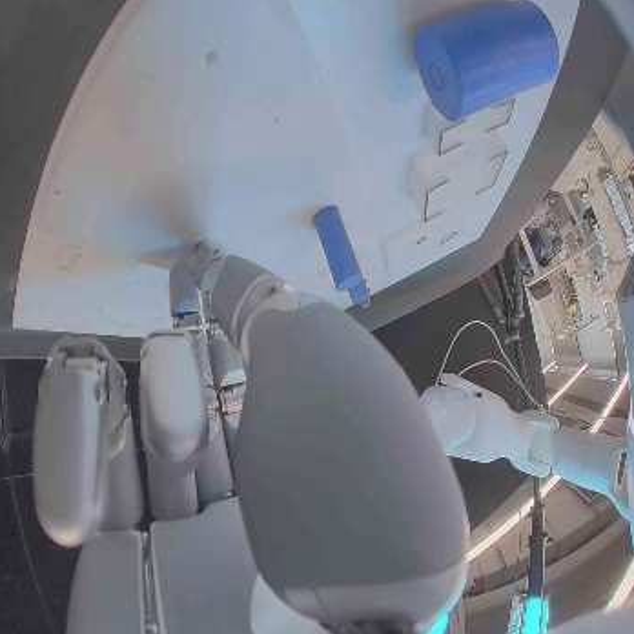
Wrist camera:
Measured from the camera, the short blue peg located at 337,254 is 13.4 cm away.
The surface at 294,86 appears at a camera distance of 8.1 cm.
The segment joining the short blue peg located at 337,254 and the surface at 164,243 has a length of 9.5 cm.
The camera is separated from the surface at 106,195 by 7.3 cm.
Judging by eye, the surface at 281,95 is 8.2 cm from the camera.
The z-distance from the camera to the surface at 201,82 is 6.3 cm.
